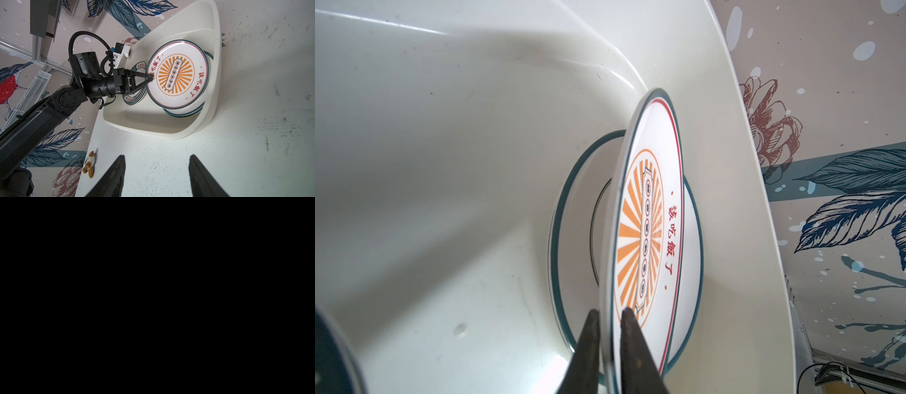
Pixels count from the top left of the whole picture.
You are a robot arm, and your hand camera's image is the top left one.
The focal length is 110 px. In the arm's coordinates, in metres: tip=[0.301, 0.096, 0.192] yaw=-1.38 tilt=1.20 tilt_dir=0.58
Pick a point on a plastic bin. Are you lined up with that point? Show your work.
Plastic bin: pixel (215, 51)
Where the gripper would land if lowered straight down: (223, 166)
Error right in the picture ≈ 0.064 m, after correcting for the viewing angle (in raw pixels, the point is left of the landing spot)
Error up in the picture ≈ 0.155 m
Picture right, in the arm's axes = (cos(yaw), sin(yaw)) = (cos(-1.38), sin(-1.38)) = (0.190, -0.982)
Picture up, in the arm's axes = (-sin(yaw), cos(yaw)) = (0.982, 0.190)
Move = error right * picture right + error up * picture up = 0.064 * (0.190, -0.982) + 0.155 * (0.982, 0.190) = (0.164, -0.033) m
Goal = tip + move = (0.301, 0.096) + (0.164, -0.033) = (0.465, 0.063) m
Distance to move = sqrt(0.164^2 + (-0.033)^2) = 0.167 m
Lined up (within 0.02 m)? 0.167 >= 0.02, so no
